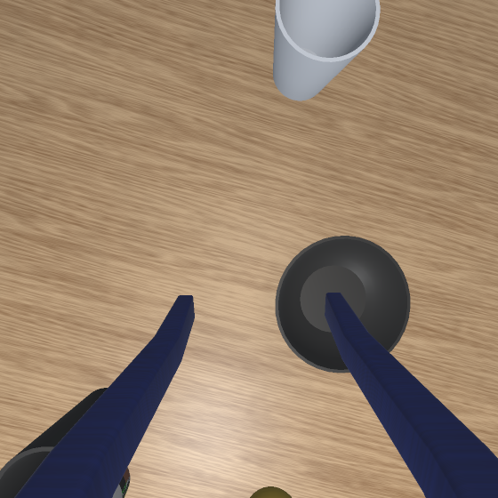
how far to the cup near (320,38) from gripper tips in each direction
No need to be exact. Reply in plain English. 6 cm right, 14 cm up and 25 cm forward to reach the cup near (320,38).
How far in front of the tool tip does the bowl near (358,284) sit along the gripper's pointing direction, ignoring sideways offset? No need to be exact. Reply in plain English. Estimated 20 cm.
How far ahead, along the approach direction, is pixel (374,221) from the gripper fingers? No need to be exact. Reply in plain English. Roughly 23 cm.
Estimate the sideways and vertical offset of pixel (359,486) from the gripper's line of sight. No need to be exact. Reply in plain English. Shift 11 cm right and 29 cm down.
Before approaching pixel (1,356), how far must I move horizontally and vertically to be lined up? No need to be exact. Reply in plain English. About 24 cm left and 15 cm down.
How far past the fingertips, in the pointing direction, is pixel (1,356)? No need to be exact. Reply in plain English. Pixel (1,356) is 16 cm ahead.
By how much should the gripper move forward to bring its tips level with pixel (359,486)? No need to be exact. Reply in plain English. 14 cm ahead.
